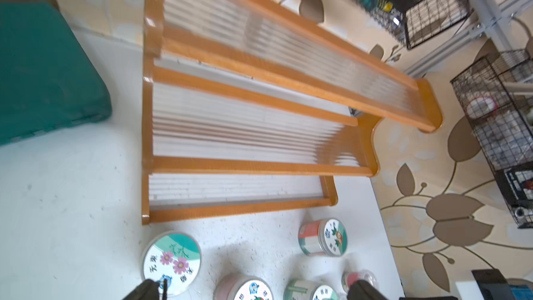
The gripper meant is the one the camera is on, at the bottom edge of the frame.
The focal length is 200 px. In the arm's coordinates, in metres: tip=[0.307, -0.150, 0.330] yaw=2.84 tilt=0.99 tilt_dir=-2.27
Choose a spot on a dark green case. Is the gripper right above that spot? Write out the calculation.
Dark green case: at (34, 77)
Spot straight below the gripper: (174, 277)
Gap right in the picture ≈ -0.230 m
Gap up in the picture ≈ 0.252 m
Picture right, in the arm's axes = (cos(yaw), sin(yaw)) = (cos(2.84), sin(2.84)) = (-0.955, 0.297)
Picture up, in the arm's axes = (-sin(yaw), cos(yaw)) = (-0.297, -0.955)
Move = gap right · picture right + gap up · picture up = -0.230 · (-0.955, 0.297) + 0.252 · (-0.297, -0.955) = (0.145, -0.309) m
Target = tip + move = (0.307, -0.150) + (0.145, -0.309) = (0.452, -0.459) m
Distance to move = √(0.145² + (-0.309)²) = 0.341 m
Lined up (within 0.02 m)? 0.341 ≥ 0.02, so no
